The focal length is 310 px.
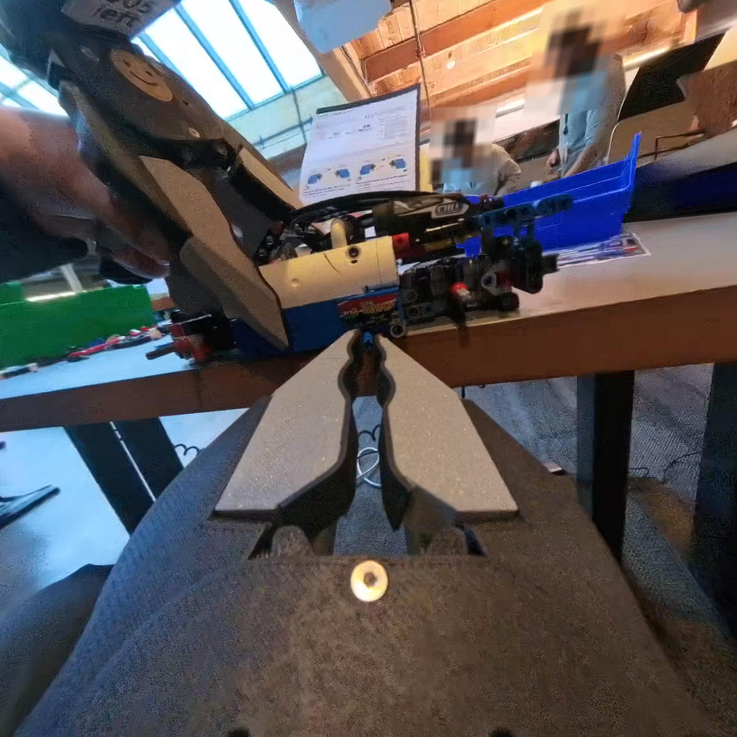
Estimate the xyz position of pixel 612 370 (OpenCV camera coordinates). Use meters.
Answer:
(0.110, 0.001, 0.140)

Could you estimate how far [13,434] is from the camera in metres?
2.442

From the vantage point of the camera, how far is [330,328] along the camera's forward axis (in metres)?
0.164

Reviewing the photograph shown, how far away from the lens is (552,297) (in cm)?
16.3

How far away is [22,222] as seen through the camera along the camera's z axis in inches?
6.75

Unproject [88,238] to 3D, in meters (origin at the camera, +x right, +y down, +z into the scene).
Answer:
(-0.178, -0.082, 0.197)

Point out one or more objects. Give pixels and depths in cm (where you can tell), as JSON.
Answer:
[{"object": "blue plastic bin", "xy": [590, 199], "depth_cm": 36.1}, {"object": "car", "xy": [335, 275], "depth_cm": 15.3}, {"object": "upright instruction sheet", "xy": [362, 151], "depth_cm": 74.0}, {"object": "small blue pin", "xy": [367, 339]}]

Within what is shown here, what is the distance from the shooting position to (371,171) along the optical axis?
2.358ft

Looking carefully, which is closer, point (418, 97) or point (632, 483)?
point (418, 97)

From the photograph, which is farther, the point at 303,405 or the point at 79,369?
the point at 79,369

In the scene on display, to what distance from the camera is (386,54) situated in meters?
4.554

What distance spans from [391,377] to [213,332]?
0.477 ft

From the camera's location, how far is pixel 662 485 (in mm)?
820

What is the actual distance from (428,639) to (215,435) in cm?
184.1

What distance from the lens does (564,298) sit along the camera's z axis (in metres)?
0.159

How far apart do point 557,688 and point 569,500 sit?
1.39 inches

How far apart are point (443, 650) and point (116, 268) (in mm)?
265

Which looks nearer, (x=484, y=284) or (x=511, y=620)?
(x=511, y=620)
